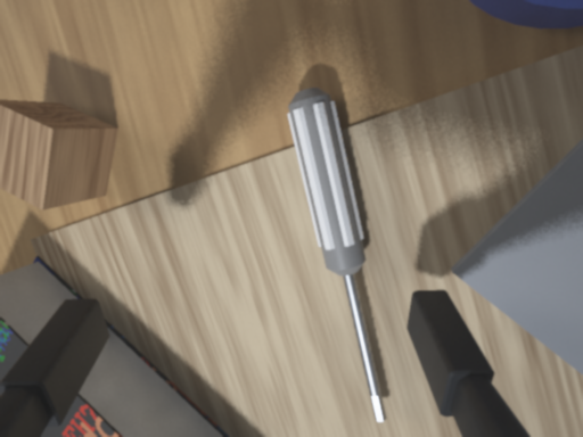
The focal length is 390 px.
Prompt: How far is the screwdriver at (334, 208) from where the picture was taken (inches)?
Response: ~4.5 in

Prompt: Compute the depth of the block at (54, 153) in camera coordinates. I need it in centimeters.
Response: ~12.6 cm

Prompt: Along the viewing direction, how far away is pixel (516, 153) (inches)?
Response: ~4.2 in

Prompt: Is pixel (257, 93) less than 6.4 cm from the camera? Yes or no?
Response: No

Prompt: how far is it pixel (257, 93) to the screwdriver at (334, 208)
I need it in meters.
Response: ~0.048 m

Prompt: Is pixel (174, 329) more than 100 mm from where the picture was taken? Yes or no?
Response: Yes

